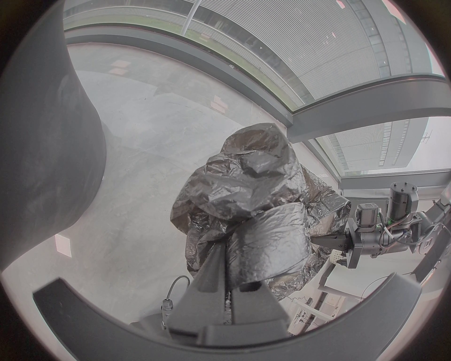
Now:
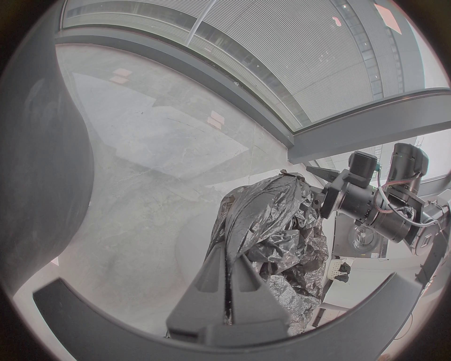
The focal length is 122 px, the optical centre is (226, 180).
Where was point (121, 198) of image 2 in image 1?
[131, 171]
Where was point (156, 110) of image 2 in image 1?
[157, 95]
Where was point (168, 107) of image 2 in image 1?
[168, 92]
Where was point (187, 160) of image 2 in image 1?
[187, 137]
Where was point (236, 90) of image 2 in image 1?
[232, 73]
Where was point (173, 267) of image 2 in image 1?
[176, 232]
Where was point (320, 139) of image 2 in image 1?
[318, 117]
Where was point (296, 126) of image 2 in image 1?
[294, 106]
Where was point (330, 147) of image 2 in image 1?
[328, 125]
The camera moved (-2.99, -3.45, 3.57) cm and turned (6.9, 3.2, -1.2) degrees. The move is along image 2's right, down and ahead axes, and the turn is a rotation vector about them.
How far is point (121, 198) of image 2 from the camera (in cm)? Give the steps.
In image 1: (131, 171)
Lens distortion: too large to triangulate
Depth by eye ~ 20.6 cm
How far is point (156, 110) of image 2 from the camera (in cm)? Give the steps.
In image 1: (157, 95)
Lens distortion: too large to triangulate
Depth by eye ~ 26.4 cm
